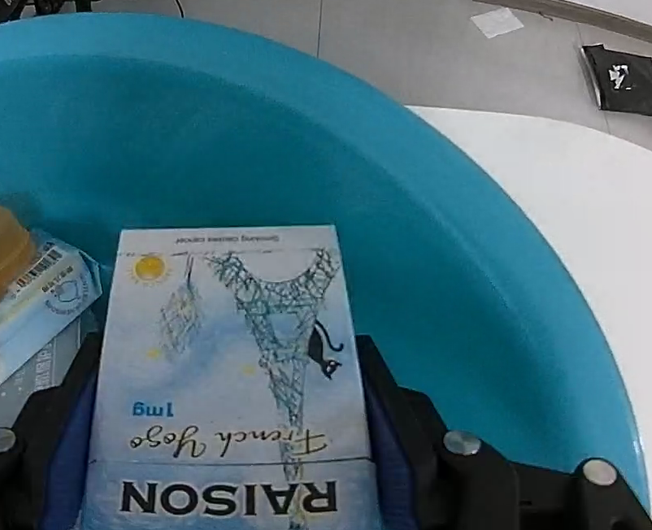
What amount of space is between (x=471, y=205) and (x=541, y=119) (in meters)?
0.170

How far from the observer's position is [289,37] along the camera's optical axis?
1167mm

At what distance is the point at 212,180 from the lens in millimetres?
139

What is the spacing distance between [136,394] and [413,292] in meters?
0.067

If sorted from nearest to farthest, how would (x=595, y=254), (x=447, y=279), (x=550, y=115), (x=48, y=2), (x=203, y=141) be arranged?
(x=447, y=279), (x=203, y=141), (x=595, y=254), (x=48, y=2), (x=550, y=115)

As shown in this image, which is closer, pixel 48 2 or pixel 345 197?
pixel 345 197

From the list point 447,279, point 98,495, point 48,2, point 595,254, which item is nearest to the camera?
point 98,495

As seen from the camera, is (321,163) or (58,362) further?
(58,362)

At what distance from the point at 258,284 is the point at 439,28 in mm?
1315

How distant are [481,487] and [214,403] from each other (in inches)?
2.00

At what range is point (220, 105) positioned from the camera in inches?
4.87

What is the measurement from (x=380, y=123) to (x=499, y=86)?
3.945ft

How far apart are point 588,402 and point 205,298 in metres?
0.087

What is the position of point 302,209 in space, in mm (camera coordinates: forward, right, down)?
(129, -6, -14)

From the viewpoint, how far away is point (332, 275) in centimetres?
10.9

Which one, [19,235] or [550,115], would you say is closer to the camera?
[19,235]

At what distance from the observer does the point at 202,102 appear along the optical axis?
4.91 inches

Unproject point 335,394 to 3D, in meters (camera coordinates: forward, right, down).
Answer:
(0.095, 0.002, 0.025)

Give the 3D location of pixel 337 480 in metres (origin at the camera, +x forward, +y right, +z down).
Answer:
(0.087, 0.004, 0.040)

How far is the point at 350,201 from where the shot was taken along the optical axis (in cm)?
12.1

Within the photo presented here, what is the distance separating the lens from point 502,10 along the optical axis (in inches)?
49.58

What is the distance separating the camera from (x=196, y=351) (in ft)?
0.313

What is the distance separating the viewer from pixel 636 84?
3.786ft
